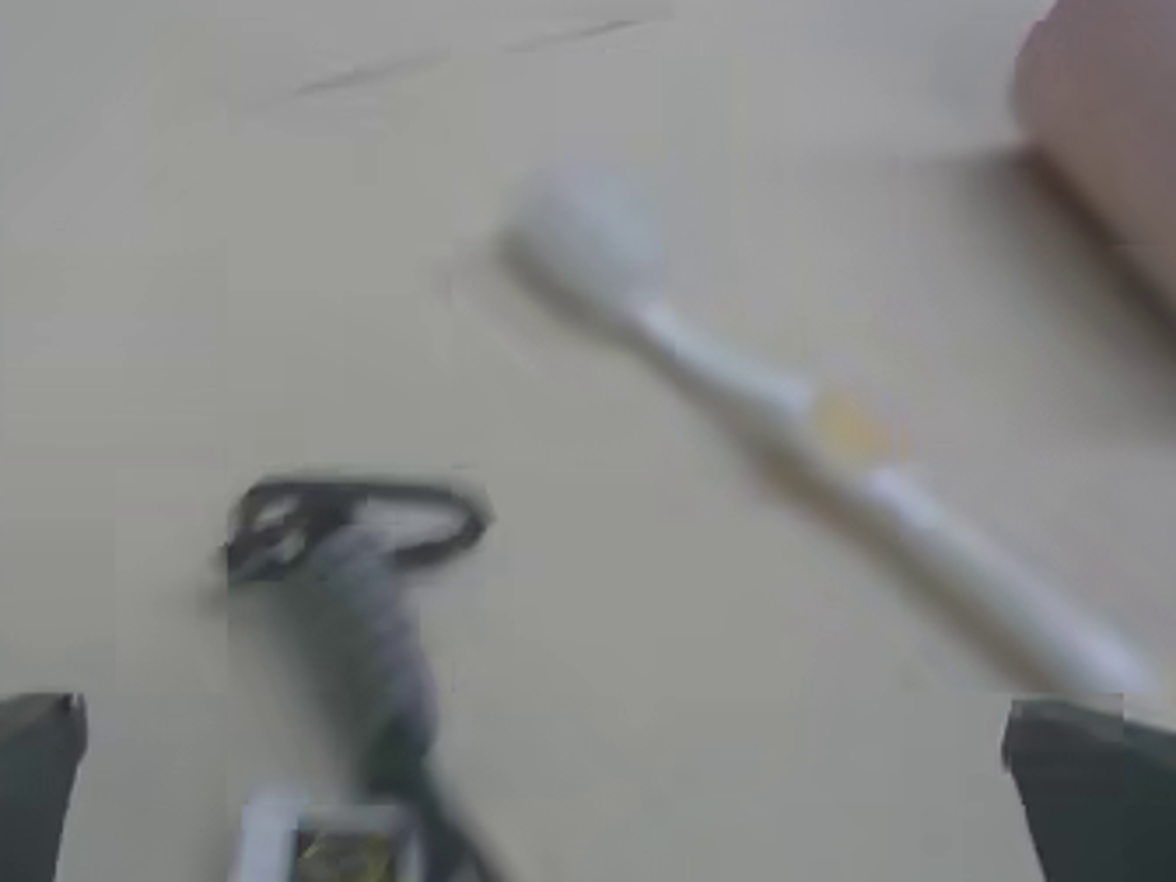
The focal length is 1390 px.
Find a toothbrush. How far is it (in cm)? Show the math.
Location: (579, 236)
Opposite edges: (533, 194), (1102, 702)
Span in the image = √((1102 − 533)² + (702 − 194)²) = 763 px
Physical span ≈ 15.4 cm
Distance from the camera = focal length × physical span ÷ span in the image = 1390 × 15.4 ÷ 763 = 28.1 cm
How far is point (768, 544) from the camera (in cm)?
25.8
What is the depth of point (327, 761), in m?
0.217
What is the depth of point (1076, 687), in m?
0.247
